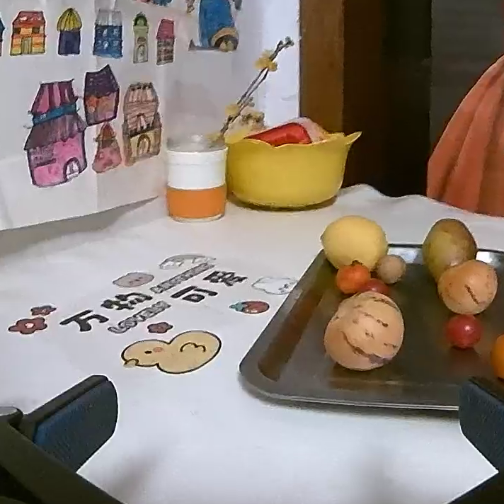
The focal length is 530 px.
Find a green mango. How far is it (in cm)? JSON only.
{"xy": [450, 245], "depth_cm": 45.5}
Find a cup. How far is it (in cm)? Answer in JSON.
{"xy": [197, 185], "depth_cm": 67.0}
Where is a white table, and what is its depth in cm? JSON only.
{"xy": [212, 438], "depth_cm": 26.0}
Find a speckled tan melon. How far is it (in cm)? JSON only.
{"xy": [364, 330], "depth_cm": 30.4}
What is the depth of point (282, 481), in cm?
23.0
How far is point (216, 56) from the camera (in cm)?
76.2
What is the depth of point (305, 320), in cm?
39.4
